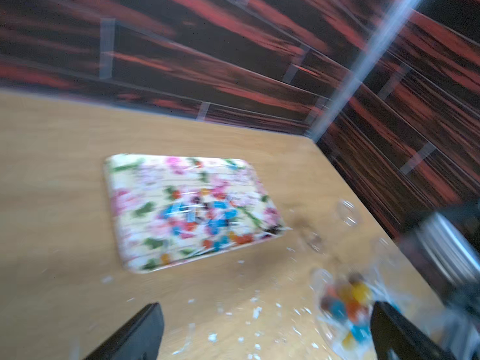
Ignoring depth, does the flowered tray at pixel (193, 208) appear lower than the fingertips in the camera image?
No

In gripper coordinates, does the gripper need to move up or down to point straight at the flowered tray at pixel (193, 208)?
Down

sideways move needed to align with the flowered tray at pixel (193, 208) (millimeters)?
Left: 124 millimeters

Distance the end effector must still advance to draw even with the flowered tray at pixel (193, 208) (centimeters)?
27.5 centimeters

